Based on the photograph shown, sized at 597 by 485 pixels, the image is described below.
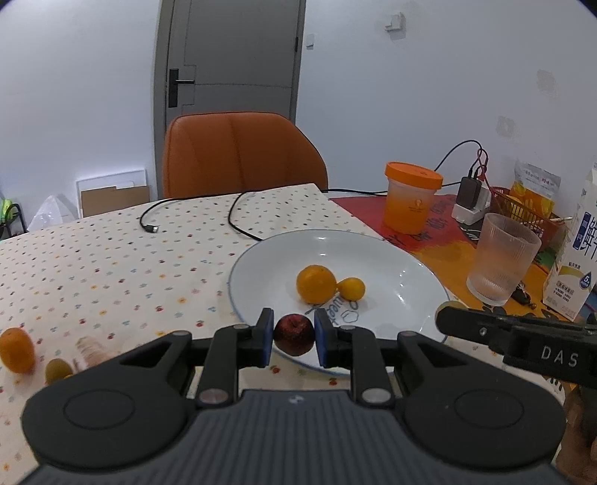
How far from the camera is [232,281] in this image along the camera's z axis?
0.770 ft

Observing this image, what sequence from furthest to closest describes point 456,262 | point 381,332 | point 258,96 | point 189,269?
point 258,96 > point 456,262 > point 189,269 > point 381,332

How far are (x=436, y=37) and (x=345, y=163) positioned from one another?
77.2cm

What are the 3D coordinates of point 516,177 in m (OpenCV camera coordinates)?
(0.586, -0.190, 0.545)

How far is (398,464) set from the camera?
0.037 metres

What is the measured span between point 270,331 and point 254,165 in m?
0.652

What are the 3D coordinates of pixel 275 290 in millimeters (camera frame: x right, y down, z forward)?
(-20, 40, 274)

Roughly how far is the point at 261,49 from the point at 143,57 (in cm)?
70.8

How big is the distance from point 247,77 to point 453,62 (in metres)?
1.194

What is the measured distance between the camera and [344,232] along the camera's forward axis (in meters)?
0.333

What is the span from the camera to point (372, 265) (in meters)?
0.313

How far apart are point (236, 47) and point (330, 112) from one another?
0.708 metres

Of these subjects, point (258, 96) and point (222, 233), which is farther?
point (258, 96)

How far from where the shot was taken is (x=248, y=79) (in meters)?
1.429

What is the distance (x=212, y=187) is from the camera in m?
0.606

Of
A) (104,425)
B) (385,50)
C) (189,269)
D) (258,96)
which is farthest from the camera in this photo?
(258,96)

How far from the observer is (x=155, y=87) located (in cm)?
121.1

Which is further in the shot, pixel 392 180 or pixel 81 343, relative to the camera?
pixel 392 180

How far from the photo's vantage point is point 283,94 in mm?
1563

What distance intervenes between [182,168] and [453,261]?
53.3cm

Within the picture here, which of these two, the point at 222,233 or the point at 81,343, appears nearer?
the point at 81,343

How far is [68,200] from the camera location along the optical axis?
1253 mm

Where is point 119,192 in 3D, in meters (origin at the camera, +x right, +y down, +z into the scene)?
(-1.013, -0.326, 1.343)
